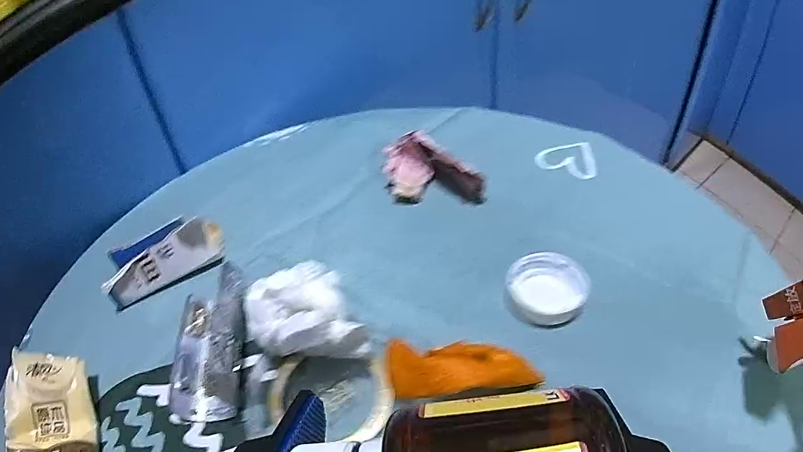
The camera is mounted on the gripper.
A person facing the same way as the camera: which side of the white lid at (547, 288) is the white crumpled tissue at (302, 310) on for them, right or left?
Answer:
left
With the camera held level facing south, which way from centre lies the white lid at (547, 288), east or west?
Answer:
west
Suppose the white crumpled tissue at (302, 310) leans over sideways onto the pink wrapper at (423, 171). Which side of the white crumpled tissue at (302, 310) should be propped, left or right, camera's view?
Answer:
right
